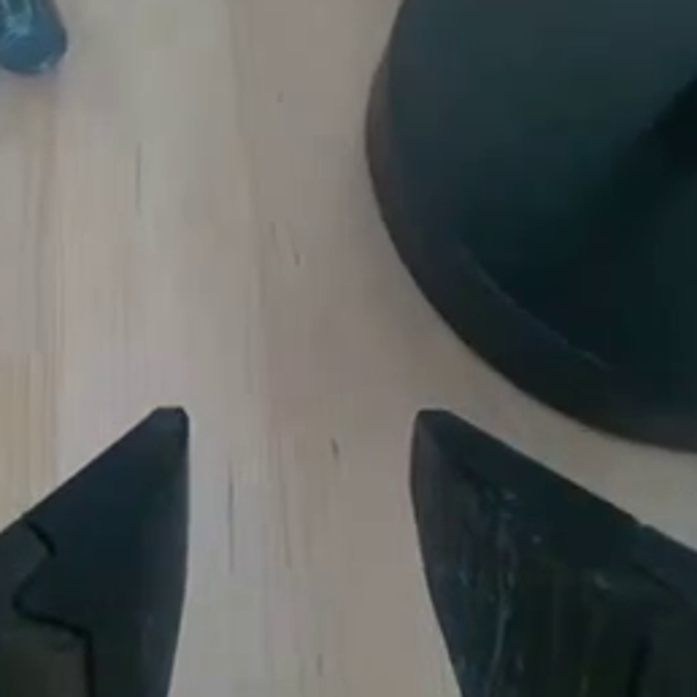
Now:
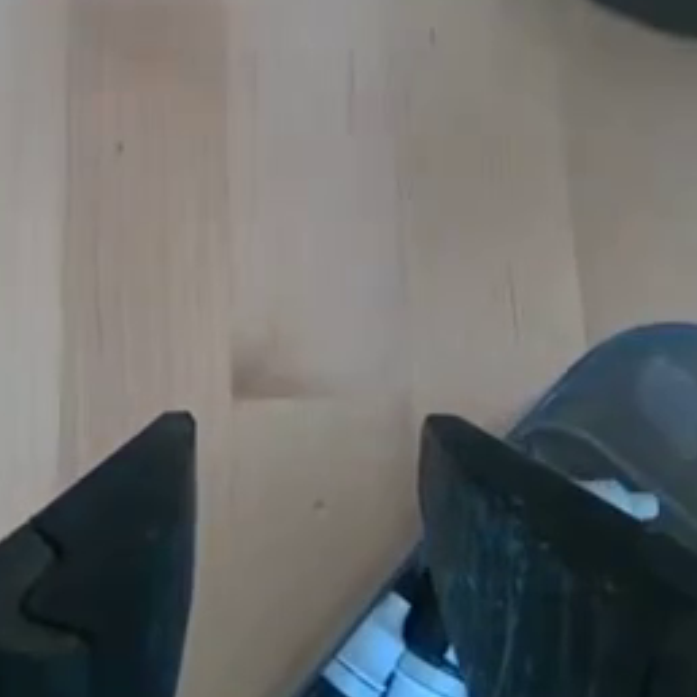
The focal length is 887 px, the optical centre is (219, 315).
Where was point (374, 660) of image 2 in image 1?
out of view
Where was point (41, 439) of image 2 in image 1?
out of view
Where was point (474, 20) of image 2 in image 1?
[387, 426]
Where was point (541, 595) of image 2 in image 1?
on the gripper
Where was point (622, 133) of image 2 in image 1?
hidden
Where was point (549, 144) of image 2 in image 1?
hidden
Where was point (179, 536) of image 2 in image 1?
on the gripper
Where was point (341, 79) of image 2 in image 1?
[218, 516]
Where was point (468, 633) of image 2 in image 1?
on the gripper
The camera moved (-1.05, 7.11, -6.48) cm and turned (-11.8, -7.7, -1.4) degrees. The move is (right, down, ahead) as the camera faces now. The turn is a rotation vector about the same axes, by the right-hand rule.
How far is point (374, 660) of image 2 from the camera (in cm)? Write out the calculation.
Same point in image 1: out of view, so can't triangulate
Depth by eye ≈ 20.3 cm
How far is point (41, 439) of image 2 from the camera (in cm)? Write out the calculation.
Same point in image 1: out of view, so can't triangulate
Depth by eye ≈ 23.6 cm
